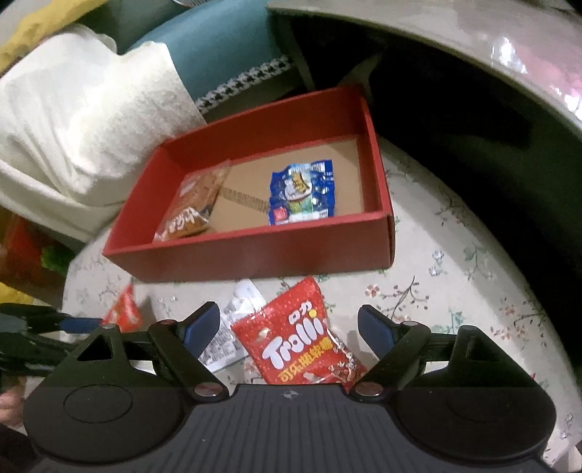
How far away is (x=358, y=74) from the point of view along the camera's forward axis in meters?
0.24

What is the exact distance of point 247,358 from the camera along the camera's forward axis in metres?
0.21

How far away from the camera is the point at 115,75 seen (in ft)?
1.18

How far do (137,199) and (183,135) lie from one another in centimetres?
10.7

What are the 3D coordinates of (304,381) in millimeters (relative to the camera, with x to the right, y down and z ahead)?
(9, 95, 177)

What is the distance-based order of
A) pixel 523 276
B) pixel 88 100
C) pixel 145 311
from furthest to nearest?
pixel 88 100, pixel 145 311, pixel 523 276

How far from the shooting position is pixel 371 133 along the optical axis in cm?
19.8

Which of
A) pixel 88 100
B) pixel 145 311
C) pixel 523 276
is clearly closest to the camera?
pixel 523 276

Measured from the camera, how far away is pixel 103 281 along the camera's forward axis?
1.106ft

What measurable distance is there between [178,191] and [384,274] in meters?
0.31

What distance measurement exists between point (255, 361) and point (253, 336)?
0.069 feet

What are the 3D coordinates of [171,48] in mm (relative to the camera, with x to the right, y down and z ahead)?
(-167, -275, 275)

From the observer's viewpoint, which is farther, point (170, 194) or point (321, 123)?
point (170, 194)

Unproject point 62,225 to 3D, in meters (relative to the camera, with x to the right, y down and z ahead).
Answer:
(-0.406, -0.039, 0.353)

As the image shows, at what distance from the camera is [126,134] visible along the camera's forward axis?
298 mm

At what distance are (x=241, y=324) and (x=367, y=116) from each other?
208 mm

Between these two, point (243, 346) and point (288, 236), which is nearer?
point (288, 236)

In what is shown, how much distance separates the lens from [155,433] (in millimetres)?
38

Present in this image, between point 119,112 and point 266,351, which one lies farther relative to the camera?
point 119,112

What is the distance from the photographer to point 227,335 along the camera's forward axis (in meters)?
0.22

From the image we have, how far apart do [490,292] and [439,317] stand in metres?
0.05

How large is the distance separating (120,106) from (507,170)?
424 mm

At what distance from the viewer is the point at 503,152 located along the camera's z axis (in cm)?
12.5
